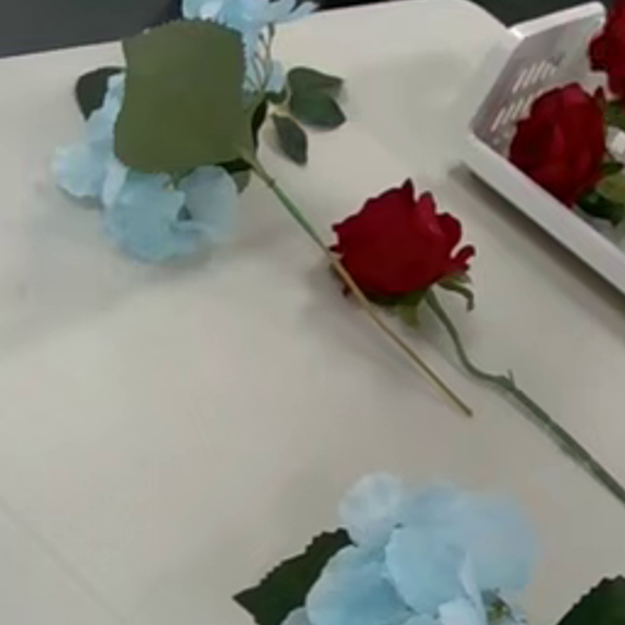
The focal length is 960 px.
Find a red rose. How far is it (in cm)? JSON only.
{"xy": [562, 145], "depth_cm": 75.7}
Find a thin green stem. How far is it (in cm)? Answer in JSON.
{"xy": [509, 389], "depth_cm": 61.3}
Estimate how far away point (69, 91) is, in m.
0.592
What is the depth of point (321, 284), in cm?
58.9
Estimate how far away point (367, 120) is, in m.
0.777
